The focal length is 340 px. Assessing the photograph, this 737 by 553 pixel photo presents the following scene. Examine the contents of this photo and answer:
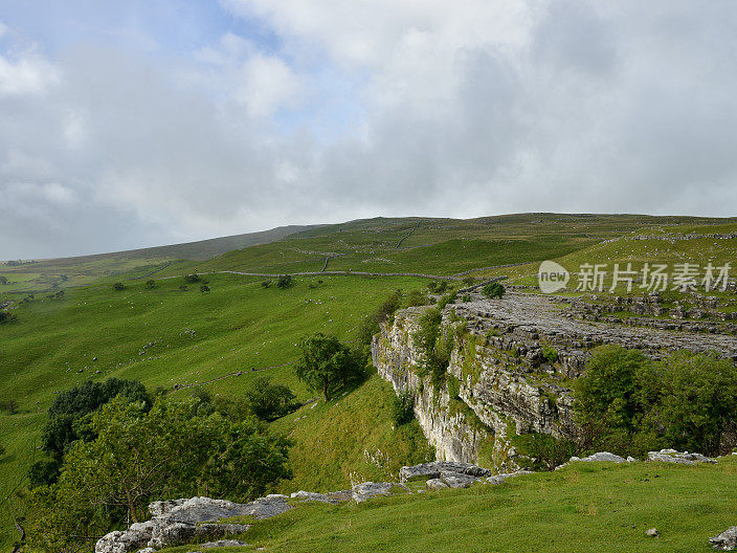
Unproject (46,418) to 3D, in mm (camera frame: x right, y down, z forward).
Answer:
(-63881, 28333, 63239)

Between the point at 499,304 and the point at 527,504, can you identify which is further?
the point at 499,304

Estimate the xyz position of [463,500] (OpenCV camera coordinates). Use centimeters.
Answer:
(457, 1097, 1665)

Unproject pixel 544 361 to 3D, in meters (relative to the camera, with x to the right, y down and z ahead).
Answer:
(13.72, 6.78, 27.10)

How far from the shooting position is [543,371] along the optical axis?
2651cm

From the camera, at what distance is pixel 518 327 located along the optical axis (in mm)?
31544

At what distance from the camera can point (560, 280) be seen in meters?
78.3

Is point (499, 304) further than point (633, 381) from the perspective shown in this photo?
Yes

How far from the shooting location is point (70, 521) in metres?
23.2

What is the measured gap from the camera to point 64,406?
58107mm

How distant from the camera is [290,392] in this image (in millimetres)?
61765

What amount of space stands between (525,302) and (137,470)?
5243 centimetres

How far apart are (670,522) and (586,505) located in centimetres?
276

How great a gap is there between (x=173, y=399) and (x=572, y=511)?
231ft

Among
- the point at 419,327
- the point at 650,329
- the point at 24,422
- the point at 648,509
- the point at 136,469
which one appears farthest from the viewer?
the point at 24,422

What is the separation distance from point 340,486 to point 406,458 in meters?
8.20

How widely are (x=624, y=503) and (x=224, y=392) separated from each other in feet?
229

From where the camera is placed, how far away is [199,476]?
87.1 ft

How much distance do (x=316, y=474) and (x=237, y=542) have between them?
27938 millimetres

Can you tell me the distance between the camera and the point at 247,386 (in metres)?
69.7

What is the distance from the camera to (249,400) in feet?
191

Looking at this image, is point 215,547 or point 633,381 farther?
point 633,381

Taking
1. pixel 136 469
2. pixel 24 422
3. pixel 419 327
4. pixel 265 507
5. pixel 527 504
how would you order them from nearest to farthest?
pixel 527 504, pixel 265 507, pixel 136 469, pixel 419 327, pixel 24 422
